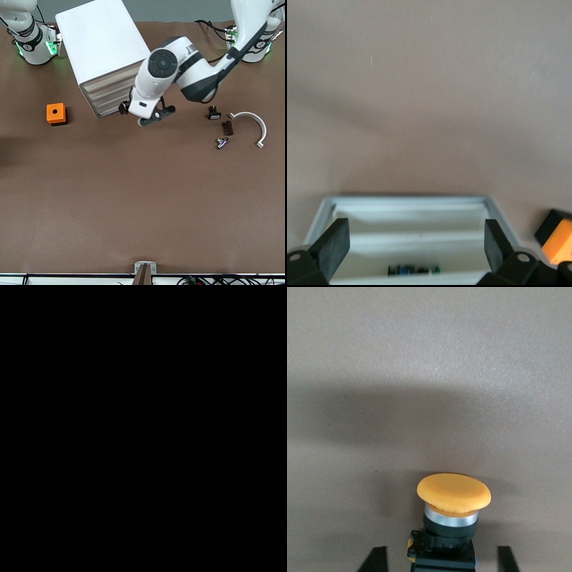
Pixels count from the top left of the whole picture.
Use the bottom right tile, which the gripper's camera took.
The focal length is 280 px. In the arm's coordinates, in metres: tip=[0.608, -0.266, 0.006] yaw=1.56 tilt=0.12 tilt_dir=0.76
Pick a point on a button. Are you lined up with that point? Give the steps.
Button: pixel (448, 538)
Spot straight below the gripper: (441, 558)
Error right in the image ≈ 0.004 m
Error up in the image ≈ 0.020 m
Image right, in the arm's axes = (cos(yaw), sin(yaw)) = (cos(1.56), sin(1.56)) = (0.011, 1.000)
Image up, in the arm's axes = (-sin(yaw), cos(yaw)) = (-1.000, 0.011)
Move = error right × image right + error up × image up = 0.004 × (0.011, 1.000) + 0.020 × (-1.000, 0.011) = (-0.020, 0.004) m
Target = tip + move = (0.608, -0.266) + (-0.020, 0.004) = (0.588, -0.262) m
Distance to move = √((-0.020)² + 0.004²) = 0.02040 m
Lined up (within 0.02 m)? 0.02040 ≥ 0.02, so no
